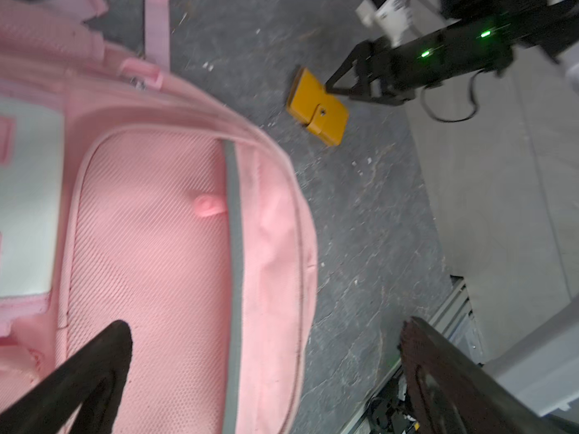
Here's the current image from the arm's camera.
What lateral offset do the fingertips have to make up to be aligned with the student bag @ (150, 245)?

Left by 8 centimetres.

